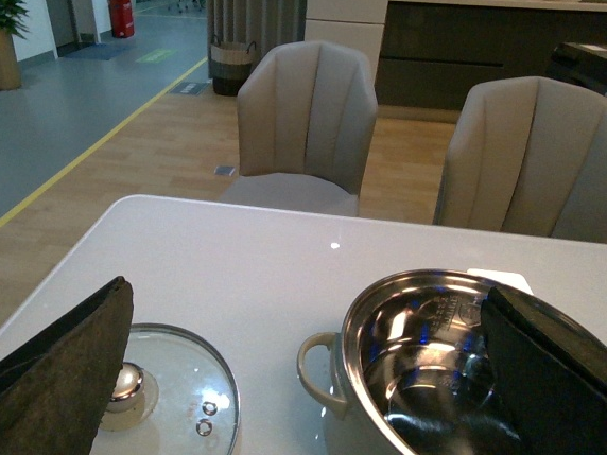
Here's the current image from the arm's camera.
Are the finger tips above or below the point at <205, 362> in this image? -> Above.
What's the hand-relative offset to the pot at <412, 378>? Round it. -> 14 cm to the right; 30 cm down; 21 cm forward.
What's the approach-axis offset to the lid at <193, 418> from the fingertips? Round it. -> 19 cm.
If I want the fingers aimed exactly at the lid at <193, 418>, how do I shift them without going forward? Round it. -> 9 cm to the left; 34 cm down.
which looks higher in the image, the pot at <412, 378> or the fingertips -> The fingertips.
